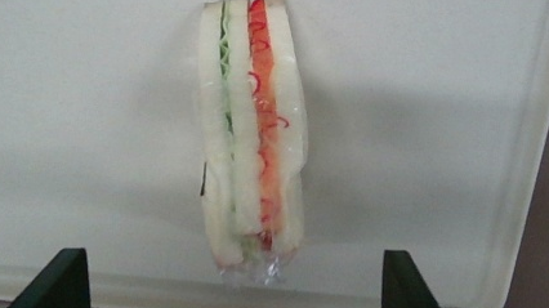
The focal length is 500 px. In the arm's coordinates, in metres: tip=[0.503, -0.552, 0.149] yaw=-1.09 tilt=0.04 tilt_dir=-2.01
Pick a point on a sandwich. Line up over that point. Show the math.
Sandwich: pixel (250, 126)
Where the gripper would land: (246, 176)
Gap right in the image ≈ 0.002 m
Gap up in the image ≈ 0.023 m
Image right, in the arm's axes = (cos(yaw), sin(yaw)) = (cos(-1.09), sin(-1.09)) = (0.462, -0.887)
Image up, in the arm's axes = (-sin(yaw), cos(yaw)) = (0.887, 0.462)
Move = gap right × image right + gap up × image up = 0.002 × (0.462, -0.887) + 0.023 × (0.887, 0.462) = (0.021, 0.009) m
Target = tip + move = (0.503, -0.552) + (0.021, 0.009) = (0.524, -0.543) m
Length of the move = √(0.021² + 0.009²) = 0.023 m
Lined up before the move (within 0.02 m)? 0.023 ≥ 0.02, so no
